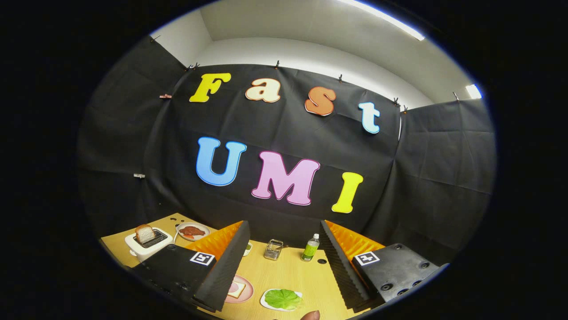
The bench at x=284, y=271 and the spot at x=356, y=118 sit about 110.1 centimetres from each other.
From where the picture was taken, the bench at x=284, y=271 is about 50.7 centimetres away.
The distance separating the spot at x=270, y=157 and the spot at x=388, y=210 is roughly 89.8 centimetres.
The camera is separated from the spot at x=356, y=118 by 85.8 centimetres.
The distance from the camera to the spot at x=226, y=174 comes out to 80.0 centimetres.
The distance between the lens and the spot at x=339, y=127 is 84.7 centimetres.
